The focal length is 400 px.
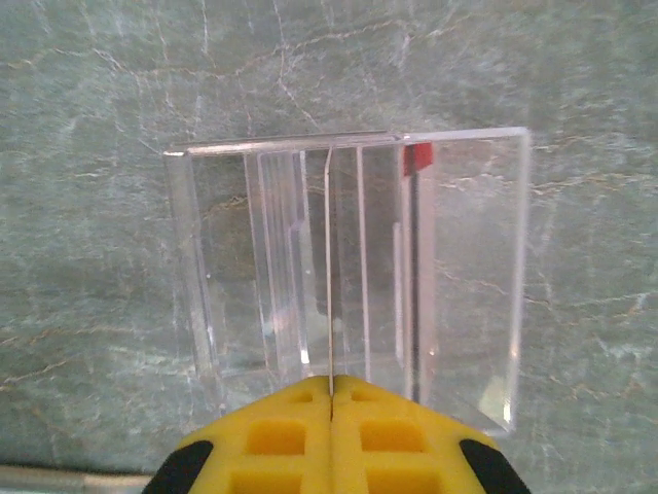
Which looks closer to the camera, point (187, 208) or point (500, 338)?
point (187, 208)

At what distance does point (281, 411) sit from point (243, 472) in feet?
0.05

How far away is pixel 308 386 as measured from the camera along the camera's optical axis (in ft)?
0.27

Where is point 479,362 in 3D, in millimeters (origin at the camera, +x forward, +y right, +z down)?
(204, 75, 61)

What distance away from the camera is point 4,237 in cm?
16.0

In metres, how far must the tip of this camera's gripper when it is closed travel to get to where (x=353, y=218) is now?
0.10

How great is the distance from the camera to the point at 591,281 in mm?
202

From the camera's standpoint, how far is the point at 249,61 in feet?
0.52

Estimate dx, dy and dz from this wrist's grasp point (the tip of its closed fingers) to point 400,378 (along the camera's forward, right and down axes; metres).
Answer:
(0.105, 0.033, 0.031)

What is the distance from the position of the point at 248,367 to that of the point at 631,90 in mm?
217

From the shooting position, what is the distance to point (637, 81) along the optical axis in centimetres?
18.0

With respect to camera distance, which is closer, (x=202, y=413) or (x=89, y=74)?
(x=89, y=74)

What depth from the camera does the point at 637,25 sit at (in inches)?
6.86

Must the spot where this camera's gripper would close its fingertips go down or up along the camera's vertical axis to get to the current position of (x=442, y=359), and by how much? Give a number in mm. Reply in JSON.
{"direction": "down", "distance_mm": 23}

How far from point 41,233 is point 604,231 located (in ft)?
0.83

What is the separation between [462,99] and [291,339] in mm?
131

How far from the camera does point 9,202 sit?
0.517ft

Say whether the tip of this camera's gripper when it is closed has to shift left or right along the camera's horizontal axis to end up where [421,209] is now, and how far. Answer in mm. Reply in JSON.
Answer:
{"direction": "right", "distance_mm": 39}

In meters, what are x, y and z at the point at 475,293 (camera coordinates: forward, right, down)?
(0.194, 0.069, 0.024)

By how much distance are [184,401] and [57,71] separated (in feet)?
0.48

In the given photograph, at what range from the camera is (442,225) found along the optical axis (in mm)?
184

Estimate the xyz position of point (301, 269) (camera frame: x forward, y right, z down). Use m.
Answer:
(0.177, -0.014, 0.011)

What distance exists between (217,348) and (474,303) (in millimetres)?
124

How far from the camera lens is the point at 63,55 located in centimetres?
14.8
